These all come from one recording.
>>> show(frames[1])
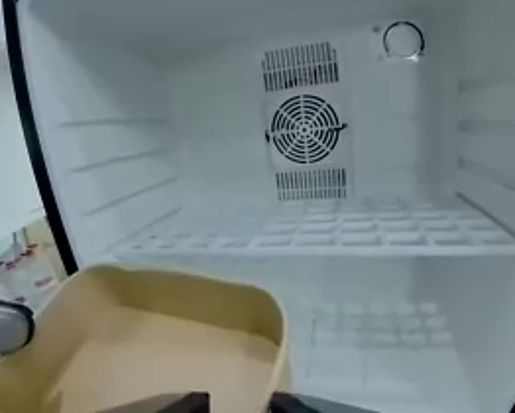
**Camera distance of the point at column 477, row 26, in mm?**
221 millimetres

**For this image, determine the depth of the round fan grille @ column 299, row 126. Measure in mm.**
353 millimetres

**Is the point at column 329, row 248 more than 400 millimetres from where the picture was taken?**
no

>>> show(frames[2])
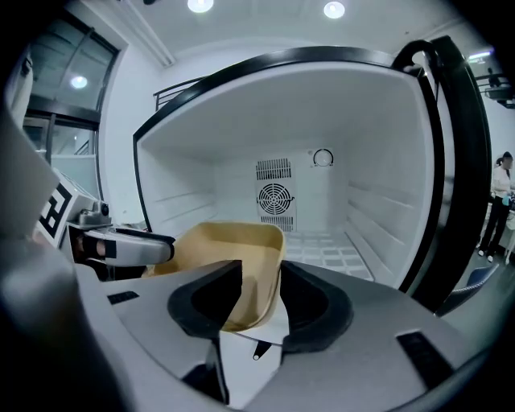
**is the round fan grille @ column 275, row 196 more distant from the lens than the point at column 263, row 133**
yes

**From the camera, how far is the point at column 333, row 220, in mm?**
274 millimetres

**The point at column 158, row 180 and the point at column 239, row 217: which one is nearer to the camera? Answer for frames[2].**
the point at column 158, row 180

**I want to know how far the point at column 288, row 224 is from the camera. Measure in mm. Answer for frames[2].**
317 millimetres

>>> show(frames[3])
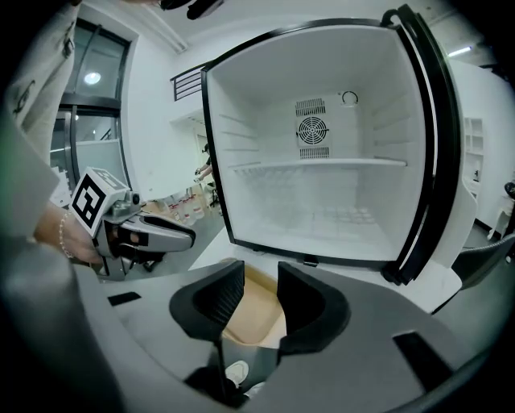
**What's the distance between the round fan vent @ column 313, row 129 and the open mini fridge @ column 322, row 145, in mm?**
52 millimetres

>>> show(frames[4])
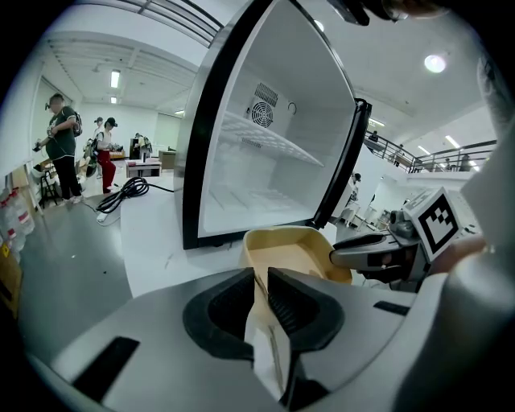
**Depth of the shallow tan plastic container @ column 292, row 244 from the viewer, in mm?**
195 millimetres

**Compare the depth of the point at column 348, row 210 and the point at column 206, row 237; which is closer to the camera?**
the point at column 206, row 237

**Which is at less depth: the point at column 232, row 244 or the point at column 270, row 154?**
the point at column 232, row 244

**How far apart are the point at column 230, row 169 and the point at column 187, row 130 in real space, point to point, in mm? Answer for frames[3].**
4025 millimetres

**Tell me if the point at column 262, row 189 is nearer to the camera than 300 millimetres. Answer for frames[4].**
no

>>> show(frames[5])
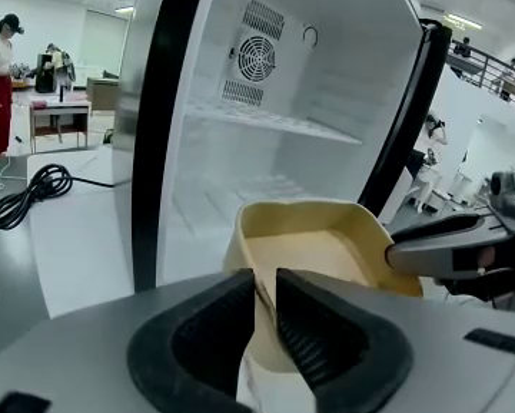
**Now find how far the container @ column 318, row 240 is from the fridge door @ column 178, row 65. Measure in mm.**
181 millimetres

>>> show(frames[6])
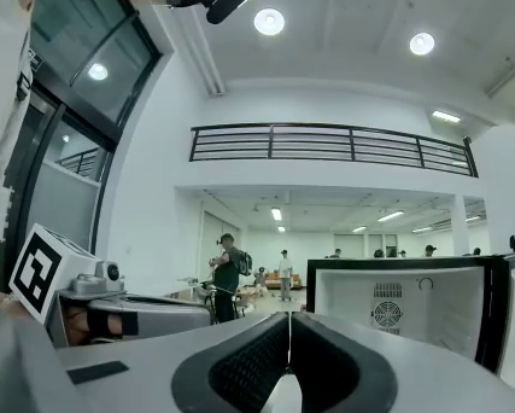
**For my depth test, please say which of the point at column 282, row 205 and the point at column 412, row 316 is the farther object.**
the point at column 282, row 205

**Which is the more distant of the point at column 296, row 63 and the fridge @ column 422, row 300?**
the point at column 296, row 63

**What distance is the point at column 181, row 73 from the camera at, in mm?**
3030 millimetres

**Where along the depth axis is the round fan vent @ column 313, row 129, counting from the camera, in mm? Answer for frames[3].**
306 millimetres

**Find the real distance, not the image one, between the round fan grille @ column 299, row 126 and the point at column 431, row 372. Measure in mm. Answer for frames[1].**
315 millimetres

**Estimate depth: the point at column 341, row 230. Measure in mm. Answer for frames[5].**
212 millimetres

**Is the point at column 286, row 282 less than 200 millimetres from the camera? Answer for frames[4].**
yes

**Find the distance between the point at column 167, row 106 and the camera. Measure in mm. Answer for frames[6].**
2882 millimetres

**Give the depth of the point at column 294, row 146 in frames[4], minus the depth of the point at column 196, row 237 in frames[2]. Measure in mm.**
76 millimetres

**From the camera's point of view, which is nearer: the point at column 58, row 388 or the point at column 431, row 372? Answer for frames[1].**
the point at column 58, row 388

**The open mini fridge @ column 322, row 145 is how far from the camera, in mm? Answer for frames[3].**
318 millimetres

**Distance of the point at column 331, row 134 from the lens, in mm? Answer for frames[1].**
350 millimetres

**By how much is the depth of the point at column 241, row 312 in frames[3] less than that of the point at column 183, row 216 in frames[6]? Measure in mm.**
3467 millimetres

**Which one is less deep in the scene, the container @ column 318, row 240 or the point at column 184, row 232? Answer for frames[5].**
the container @ column 318, row 240

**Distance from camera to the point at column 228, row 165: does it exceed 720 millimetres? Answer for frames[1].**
no

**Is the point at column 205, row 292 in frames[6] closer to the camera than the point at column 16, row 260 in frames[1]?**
no

